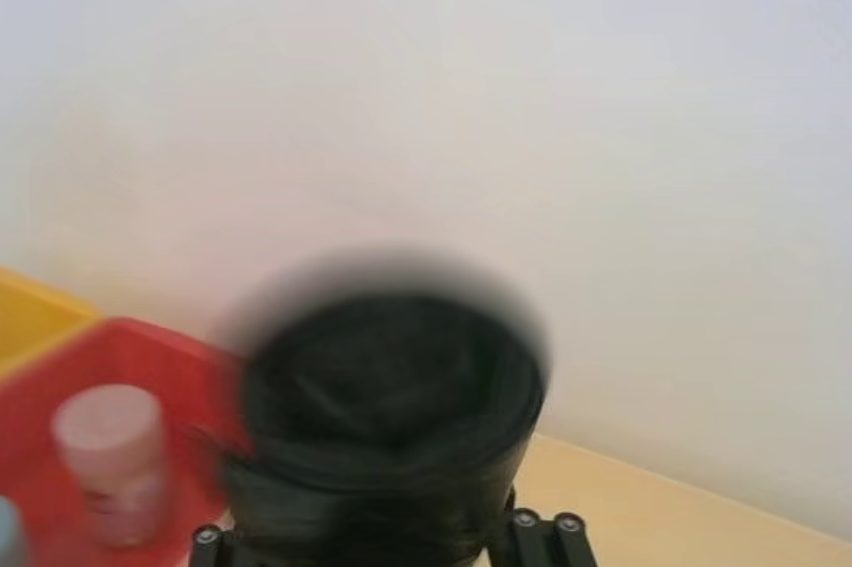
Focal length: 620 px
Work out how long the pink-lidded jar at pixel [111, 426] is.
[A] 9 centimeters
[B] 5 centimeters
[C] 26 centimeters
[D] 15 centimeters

A

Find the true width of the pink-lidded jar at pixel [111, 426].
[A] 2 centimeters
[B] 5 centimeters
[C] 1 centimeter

B

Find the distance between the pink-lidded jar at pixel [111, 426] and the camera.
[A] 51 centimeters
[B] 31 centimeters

B

